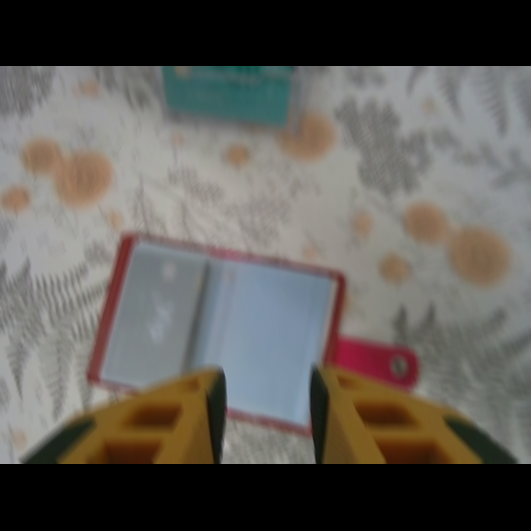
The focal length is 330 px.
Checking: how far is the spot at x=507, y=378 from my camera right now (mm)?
The camera sees the spot at x=507, y=378 at a depth of 204 millimeters.
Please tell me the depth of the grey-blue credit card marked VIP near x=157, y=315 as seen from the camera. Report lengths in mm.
Along the camera's viewing axis, the grey-blue credit card marked VIP near x=157, y=315 is 219 millimeters out.
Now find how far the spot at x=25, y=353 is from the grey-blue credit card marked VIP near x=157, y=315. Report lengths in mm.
The grey-blue credit card marked VIP near x=157, y=315 and the spot at x=25, y=353 are 102 millimeters apart.
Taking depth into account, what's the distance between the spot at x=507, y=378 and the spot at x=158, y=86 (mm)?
Measured point to point, the spot at x=507, y=378 and the spot at x=158, y=86 are 325 millimeters apart.
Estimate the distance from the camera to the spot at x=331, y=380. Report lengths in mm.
Relative to the camera, the spot at x=331, y=380 sits at a depth of 81 millimeters.
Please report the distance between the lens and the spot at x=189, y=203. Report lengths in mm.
In this image, the depth of the spot at x=189, y=203 is roughly 240 millimeters.
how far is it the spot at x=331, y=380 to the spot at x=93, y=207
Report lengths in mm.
From the spot at x=331, y=380 to the spot at x=93, y=207 it is 231 millimeters.
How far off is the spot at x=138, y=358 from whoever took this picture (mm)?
In camera coordinates, the spot at x=138, y=358 has a depth of 215 millimeters.
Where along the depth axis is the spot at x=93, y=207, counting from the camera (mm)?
The photo places the spot at x=93, y=207 at a depth of 246 millimeters.
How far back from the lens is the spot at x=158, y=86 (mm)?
The spot at x=158, y=86 lies at roughly 260 millimeters from the camera.
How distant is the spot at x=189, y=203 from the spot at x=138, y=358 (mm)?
Going straight from the spot at x=138, y=358 to the spot at x=189, y=203 covers 114 millimeters.
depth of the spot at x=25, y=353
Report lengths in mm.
From the lens, the spot at x=25, y=353 is about 229 millimeters away.
